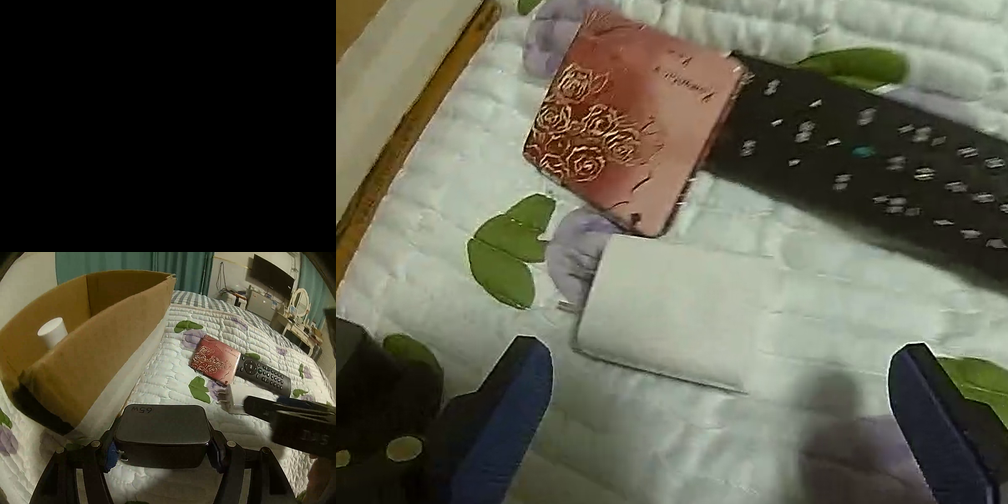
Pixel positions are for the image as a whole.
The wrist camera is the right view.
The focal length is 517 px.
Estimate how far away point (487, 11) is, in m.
0.215
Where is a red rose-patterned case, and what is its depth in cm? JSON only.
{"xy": [631, 130], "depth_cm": 17.4}
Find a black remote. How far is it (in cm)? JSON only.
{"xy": [924, 181], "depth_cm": 14.7}
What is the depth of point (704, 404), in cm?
14.0
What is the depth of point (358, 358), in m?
0.116
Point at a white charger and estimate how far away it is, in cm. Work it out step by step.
Position in the image: (673, 315)
Endpoints: (591, 289), (758, 328)
Apparent size = sqrt((758 - 591)^2 + (328 - 289)^2) = 171 px
Real size: about 5.1 cm
Depth = focal length * real size / apparent size = 517 * 5.1 / 171 = 15.4 cm
